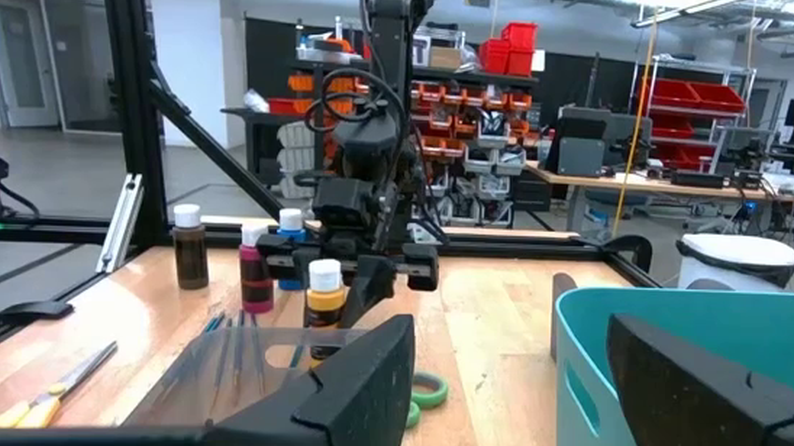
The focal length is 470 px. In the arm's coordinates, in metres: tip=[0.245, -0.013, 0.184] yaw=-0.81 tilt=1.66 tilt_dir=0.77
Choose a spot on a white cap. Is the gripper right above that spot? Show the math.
White cap: at (322, 268)
Going straight down, the gripper lands: below the image
Offset right in the image ≈ -0.133 m
Offset up in the image ≈ 0.298 m
Image right, in the arm's axes = (cos(yaw), sin(yaw)) = (cos(-0.81), sin(-0.81)) = (0.689, -0.724)
Image up, in the arm's axes = (-sin(yaw), cos(yaw)) = (0.724, 0.689)
Move = offset right * image right + offset up * image up = -0.133 * (0.689, -0.724) + 0.298 * (0.724, 0.689) = (0.124, 0.302) m
Target = tip + move = (0.245, -0.013) + (0.124, 0.302) = (0.369, 0.289) m
Distance to move = sqrt(0.124^2 + 0.302^2) = 0.326 m
Lined up (within 0.02 m)? 0.326 >= 0.02, so no
